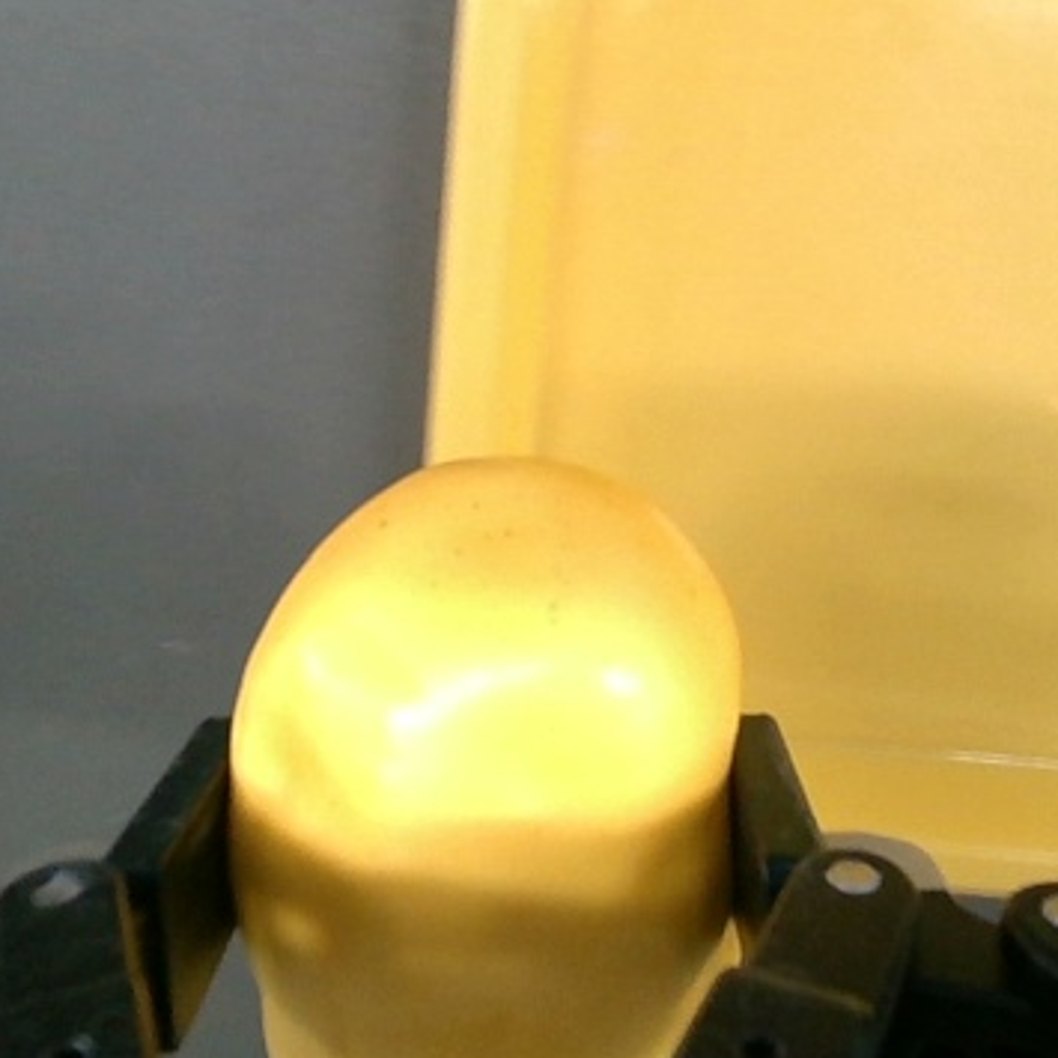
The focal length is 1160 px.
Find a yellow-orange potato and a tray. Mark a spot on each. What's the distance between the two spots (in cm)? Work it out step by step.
Yellow-orange potato: at (487, 761), depth ≈ 13.0 cm
Tray: at (1032, 341), depth ≈ 30.2 cm
Difference across the image ≈ 14.2 cm
Depth difference = 30.2 − 13.0 = 17.2 cm
Total distance = √(difference across the image² + depth difference²) = √(14.2² + 17.2²) = 22.3 cm
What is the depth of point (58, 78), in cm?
29.5
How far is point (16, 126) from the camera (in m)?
0.298
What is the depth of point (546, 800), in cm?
13.0
